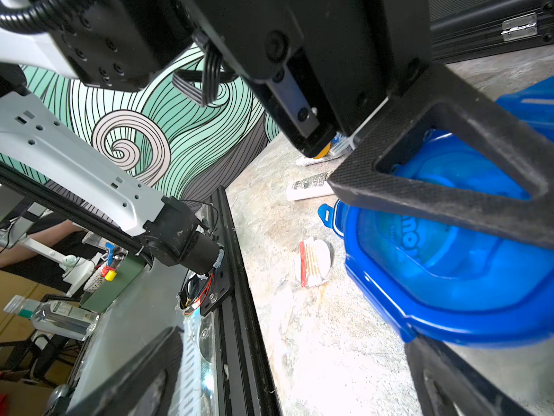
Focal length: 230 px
does pixel column 213, row 89 exceed 200 mm in distance from the camera
Write 1 for yes and 0 for no.

0

Pixel column 41, row 155 is how far from the camera? Answer in millimetres. No need to be exact.

287

Judging from the image, how far is pixel column 470, row 93 from pixel column 41, row 87? Answer in millimetres. No need to be exact.

759

I'd like to know the distance between pixel column 41, row 155 and pixel column 72, row 253. Answer in millimetres. No need to be exact.

1097

How far is pixel column 140, row 104 from me, looking through this camera? Answer in millimetres. No need to be exact.

595

Measure how far pixel column 213, row 89 and pixel column 417, row 13 are from each other. Answer in millimetres. No need to be exact.

89

Out of pixel column 417, row 13 and pixel column 41, row 87, which one is the farther away?

pixel column 41, row 87

For this photo, is pixel column 470, row 93 or pixel column 72, row 253 closer to the camera?

pixel column 470, row 93

